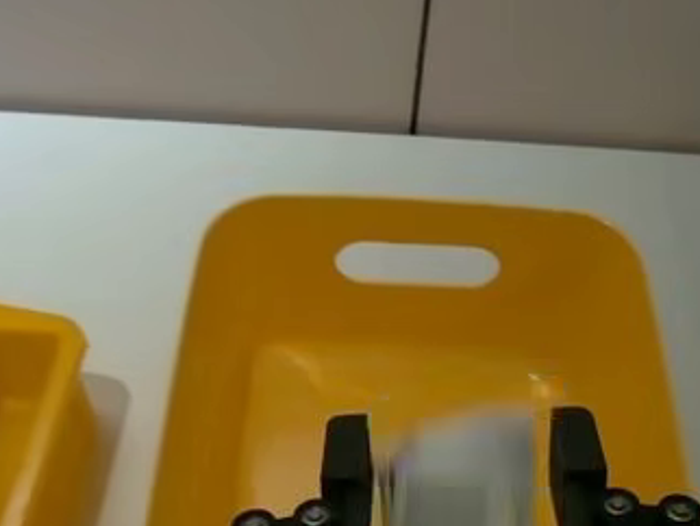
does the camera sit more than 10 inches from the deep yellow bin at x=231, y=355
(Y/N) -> Y
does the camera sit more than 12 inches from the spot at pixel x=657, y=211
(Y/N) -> Y
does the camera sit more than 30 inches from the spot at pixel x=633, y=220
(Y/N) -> N
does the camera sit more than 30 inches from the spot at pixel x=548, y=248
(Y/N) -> N
